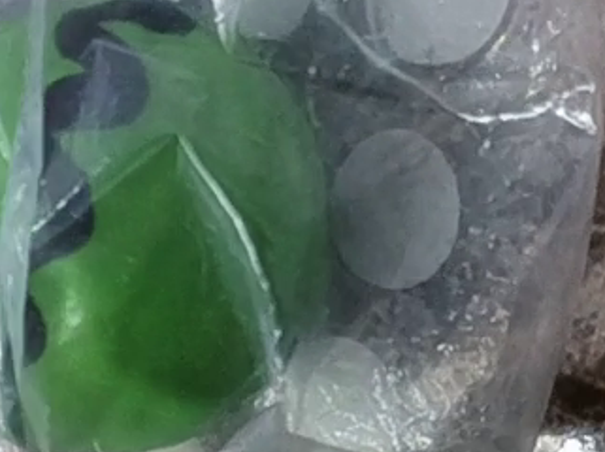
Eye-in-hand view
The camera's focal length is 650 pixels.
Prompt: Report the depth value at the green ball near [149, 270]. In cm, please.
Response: Approximately 8.4cm

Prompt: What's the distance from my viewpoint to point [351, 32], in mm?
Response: Approximately 107mm

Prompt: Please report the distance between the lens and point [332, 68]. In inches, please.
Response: Approximately 4.3in

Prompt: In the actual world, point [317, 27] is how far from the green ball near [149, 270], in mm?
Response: Approximately 53mm

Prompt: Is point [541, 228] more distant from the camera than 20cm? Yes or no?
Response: No

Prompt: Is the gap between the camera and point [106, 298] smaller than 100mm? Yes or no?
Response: Yes

